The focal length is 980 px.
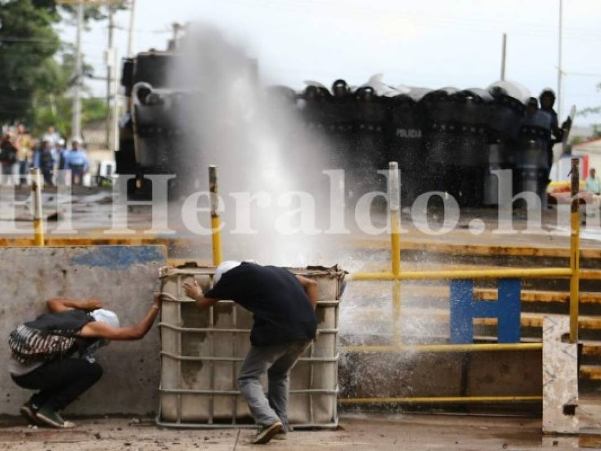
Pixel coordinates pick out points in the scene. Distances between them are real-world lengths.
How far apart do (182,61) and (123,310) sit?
39.6 ft

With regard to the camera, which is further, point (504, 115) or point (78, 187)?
point (78, 187)

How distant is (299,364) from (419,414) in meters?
1.18

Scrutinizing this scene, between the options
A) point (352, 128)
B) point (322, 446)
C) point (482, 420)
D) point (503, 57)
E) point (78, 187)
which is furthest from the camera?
point (503, 57)

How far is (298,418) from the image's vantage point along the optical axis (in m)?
6.64

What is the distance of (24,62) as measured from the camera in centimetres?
4075

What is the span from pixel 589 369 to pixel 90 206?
32.7 feet

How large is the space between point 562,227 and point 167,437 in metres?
9.02

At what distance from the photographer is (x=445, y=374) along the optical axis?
740 centimetres

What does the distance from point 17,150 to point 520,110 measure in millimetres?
11836

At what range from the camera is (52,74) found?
41872mm

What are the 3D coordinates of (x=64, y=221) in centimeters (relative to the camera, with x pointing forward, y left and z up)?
(1320, 317, 6)

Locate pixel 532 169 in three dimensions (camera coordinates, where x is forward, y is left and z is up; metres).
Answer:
(17.45, -4.13, 1.00)

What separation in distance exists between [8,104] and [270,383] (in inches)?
1463

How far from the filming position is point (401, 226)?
13.3m

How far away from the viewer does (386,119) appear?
16.8 meters

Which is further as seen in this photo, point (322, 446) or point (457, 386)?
point (457, 386)

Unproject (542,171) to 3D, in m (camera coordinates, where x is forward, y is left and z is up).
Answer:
(17.61, -4.35, 0.97)

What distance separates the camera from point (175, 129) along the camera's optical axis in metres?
16.4

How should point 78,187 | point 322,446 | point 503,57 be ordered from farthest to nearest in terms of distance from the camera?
point 503,57, point 78,187, point 322,446

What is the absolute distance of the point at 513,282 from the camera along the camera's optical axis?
732 cm

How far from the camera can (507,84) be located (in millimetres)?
17095

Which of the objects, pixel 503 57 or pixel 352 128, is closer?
pixel 352 128
